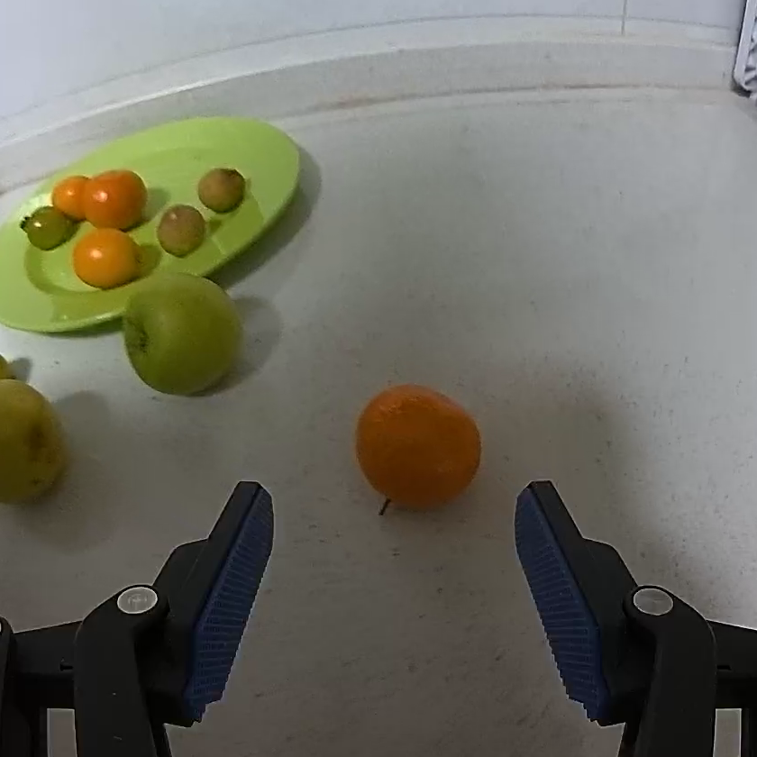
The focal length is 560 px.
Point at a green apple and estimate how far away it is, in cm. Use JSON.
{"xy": [181, 332], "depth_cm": 19.5}
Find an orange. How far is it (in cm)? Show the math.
Position in the image: (418, 445)
Edges: (354, 447), (482, 447)
Span in pixels = 482 - 354 = 128 px
Actual span ≈ 4.0 cm
Depth = focal length · actual span / span in pixels = 560 · 4.0 / 128 = 17.5 cm
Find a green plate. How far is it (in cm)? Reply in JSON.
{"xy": [260, 157], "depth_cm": 33.1}
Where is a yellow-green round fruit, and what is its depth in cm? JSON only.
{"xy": [10, 441], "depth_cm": 16.5}
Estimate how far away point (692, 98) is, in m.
0.408
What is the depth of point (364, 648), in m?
0.151
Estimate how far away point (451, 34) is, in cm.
38.5
